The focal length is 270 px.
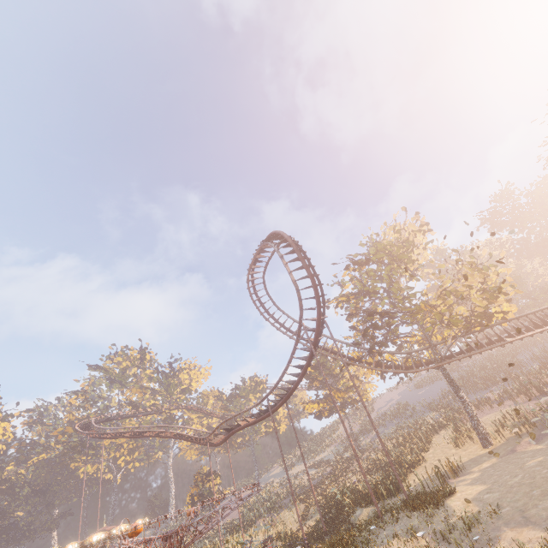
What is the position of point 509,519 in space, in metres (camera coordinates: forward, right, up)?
(9.72, 8.37, -8.70)

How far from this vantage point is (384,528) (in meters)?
12.9

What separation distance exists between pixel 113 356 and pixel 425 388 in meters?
73.3

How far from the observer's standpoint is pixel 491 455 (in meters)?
19.3

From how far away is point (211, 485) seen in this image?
40.5 meters

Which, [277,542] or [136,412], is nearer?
[277,542]

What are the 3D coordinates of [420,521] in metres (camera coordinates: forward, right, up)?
(12.20, 6.54, -10.99)

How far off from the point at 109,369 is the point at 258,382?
3641cm

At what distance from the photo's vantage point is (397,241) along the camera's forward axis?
96.8ft

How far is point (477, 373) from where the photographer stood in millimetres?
45781

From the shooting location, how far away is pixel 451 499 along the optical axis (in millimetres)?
13328

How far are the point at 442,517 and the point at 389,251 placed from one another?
65.0ft

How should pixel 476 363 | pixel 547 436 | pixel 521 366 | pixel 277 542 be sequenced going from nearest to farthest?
pixel 547 436, pixel 277 542, pixel 521 366, pixel 476 363

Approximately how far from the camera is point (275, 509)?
33.0 metres

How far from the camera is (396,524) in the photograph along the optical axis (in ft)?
42.7

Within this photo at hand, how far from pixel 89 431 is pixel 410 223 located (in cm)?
5217

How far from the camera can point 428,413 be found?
39938 mm

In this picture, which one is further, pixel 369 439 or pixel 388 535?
pixel 369 439

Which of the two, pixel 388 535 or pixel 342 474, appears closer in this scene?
pixel 388 535

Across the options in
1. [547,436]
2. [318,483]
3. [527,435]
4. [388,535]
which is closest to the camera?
[388,535]

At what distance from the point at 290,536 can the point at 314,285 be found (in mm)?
21064

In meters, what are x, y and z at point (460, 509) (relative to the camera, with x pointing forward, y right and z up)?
(11.99, 8.15, -10.29)

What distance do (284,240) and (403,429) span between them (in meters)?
32.5
